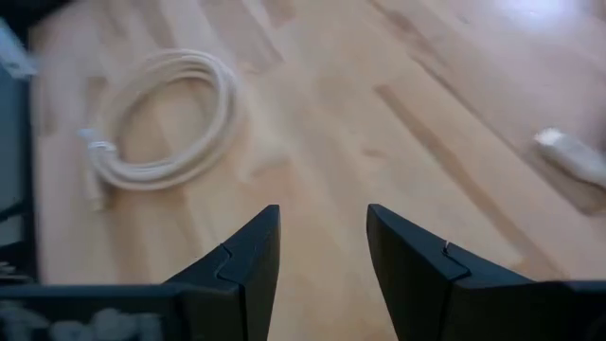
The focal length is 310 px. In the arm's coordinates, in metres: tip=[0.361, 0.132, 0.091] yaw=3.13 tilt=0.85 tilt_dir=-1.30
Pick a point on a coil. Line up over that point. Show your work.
Coil: pixel (162, 113)
Where the gripper would land: (368, 265)
Gap right in the picture ≈ -0.185 m
Gap up in the picture ≈ 0.151 m
Picture right, in the arm's axes = (cos(yaw), sin(yaw)) = (cos(3.13), sin(3.13)) = (-1.000, 0.012)
Picture up, in the arm's axes = (-sin(yaw), cos(yaw)) = (-0.012, -1.000)
Move = gap right × picture right + gap up × picture up = -0.185 × (-1.000, 0.012) + 0.151 × (-0.012, -1.000) = (0.183, -0.153) m
Goal = tip + move = (0.361, 0.132) + (0.183, -0.153) = (0.544, -0.021) m
Distance to move = √(0.183² + (-0.153)²) = 0.239 m
Lined up before moving (within 0.02 m)? 0.239 ≥ 0.02, so no
